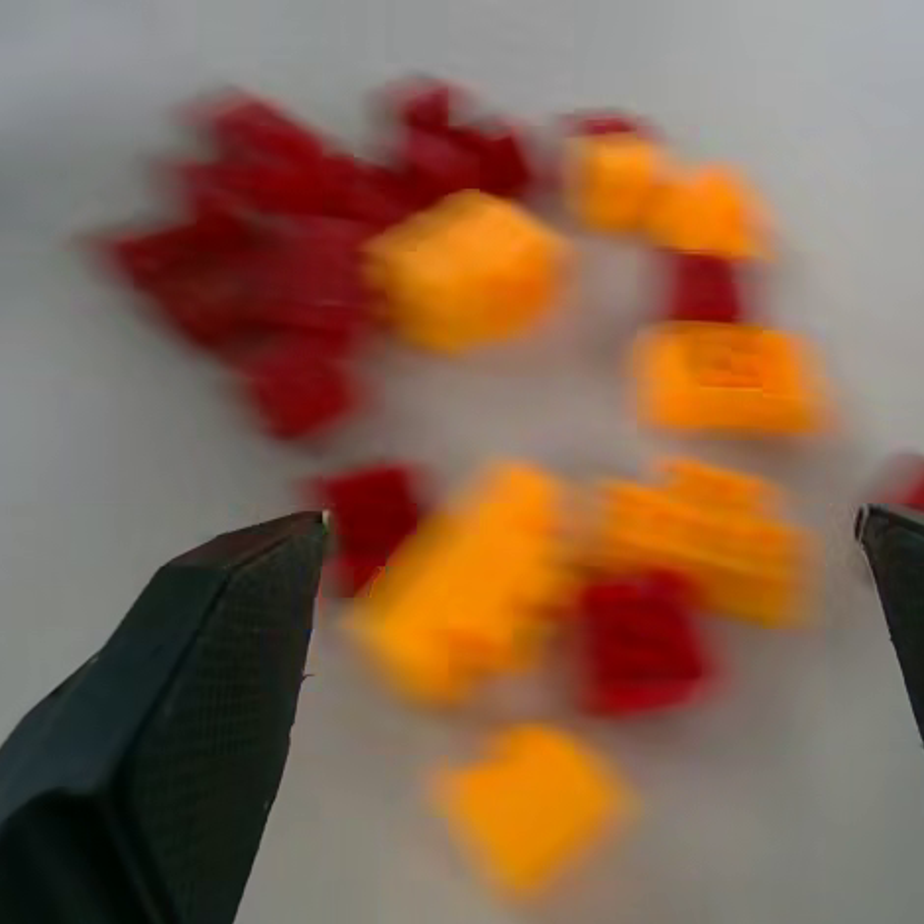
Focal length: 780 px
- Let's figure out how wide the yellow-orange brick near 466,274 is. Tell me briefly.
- The physical width of the yellow-orange brick near 466,274 comes out to 5.7 cm.
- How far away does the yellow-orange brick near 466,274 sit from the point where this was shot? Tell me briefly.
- The distance between the lens and the yellow-orange brick near 466,274 is 22.9 cm.
